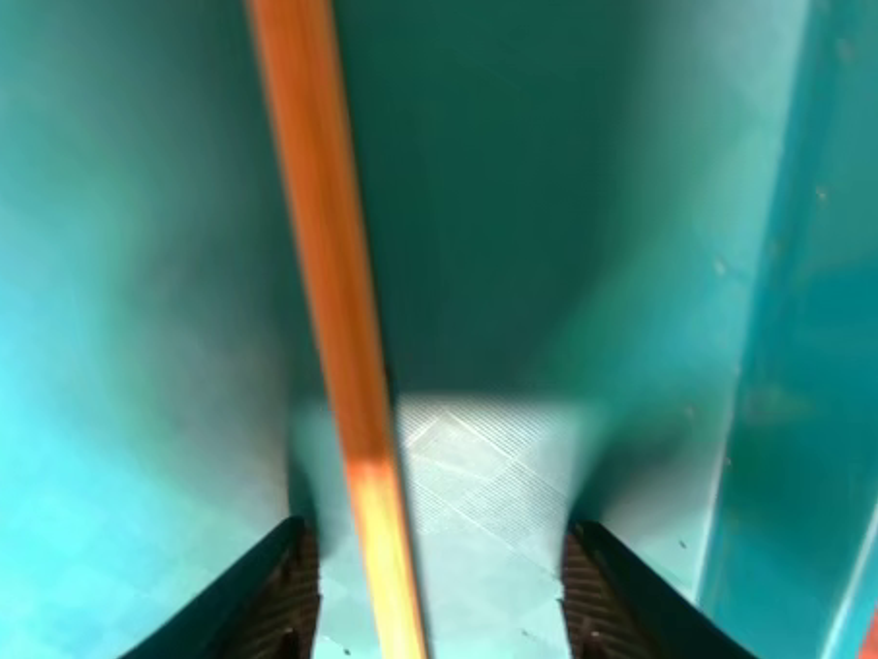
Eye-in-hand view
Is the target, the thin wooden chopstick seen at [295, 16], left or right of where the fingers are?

For the thin wooden chopstick seen at [295, 16], it's left.

